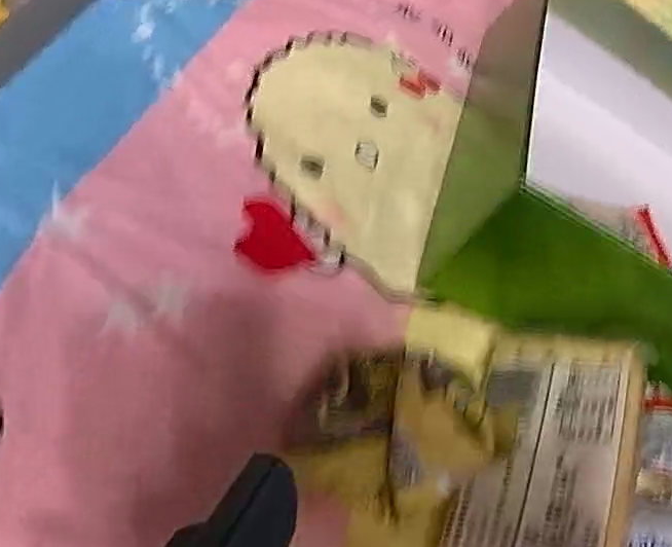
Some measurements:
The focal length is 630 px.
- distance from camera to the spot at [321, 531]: 17.8 centimeters
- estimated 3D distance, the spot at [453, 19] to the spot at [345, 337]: 21.7 centimeters
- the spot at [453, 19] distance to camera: 33.7 centimeters
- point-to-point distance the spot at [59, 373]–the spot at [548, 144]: 26.7 centimeters
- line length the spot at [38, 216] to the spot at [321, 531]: 12.6 centimeters
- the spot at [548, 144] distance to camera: 32.1 centimeters
